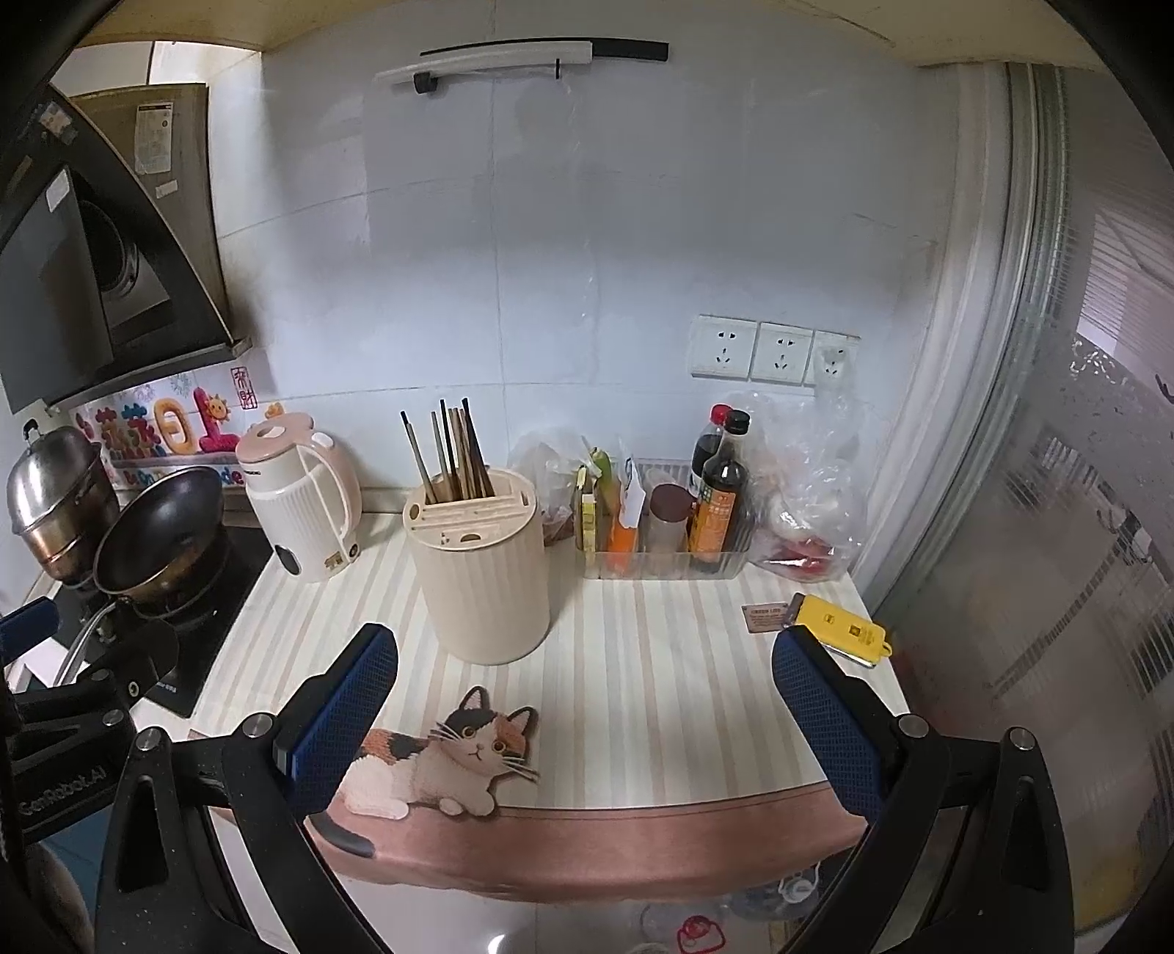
For the pink-lidded kettle at x=299, y=478 to reach the location of the cream utensil holder at x=478, y=555, what distances along the camera's left/right, up/down and forward/back are needed? A rough figure will do. Right: 30 cm, then down: 8 cm, then back: 11 cm
I'm curious, is the cream utensil holder at x=478, y=555 narrower than 8.9 cm? (yes/no) No
